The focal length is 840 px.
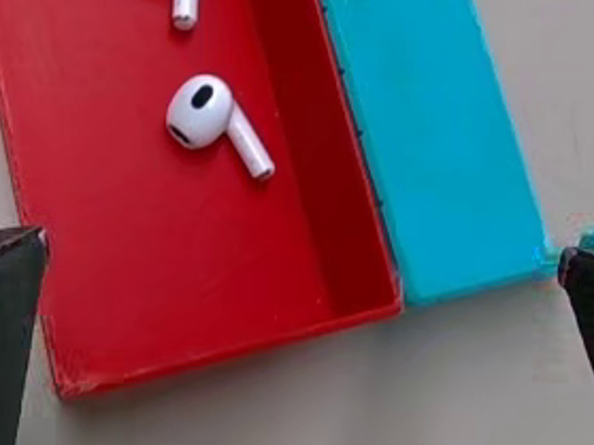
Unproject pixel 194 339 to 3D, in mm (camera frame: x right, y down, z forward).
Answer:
(-24, 27, 192)

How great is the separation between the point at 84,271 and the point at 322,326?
54 millimetres

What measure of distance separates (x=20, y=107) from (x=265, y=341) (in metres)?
0.079

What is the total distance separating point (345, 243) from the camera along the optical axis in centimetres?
20.0

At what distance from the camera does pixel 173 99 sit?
0.674ft

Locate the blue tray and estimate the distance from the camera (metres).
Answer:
[463,173], 0.239 metres

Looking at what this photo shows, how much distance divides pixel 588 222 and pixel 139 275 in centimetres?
14.0

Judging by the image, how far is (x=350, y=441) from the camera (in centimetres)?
20.5

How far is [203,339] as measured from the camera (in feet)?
0.633

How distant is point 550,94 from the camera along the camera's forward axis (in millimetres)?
265

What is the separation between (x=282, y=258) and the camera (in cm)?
20.6

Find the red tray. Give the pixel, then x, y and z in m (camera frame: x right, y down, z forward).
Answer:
(7, 22), at (-0.069, -0.047, 0.195)

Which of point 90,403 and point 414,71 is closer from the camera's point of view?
point 90,403

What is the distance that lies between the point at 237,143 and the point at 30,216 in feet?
0.172

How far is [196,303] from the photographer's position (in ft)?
0.639

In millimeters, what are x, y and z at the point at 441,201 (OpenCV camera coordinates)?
(39, -6, 232)

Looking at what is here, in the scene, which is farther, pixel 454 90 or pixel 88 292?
pixel 454 90

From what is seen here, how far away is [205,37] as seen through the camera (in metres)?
0.214
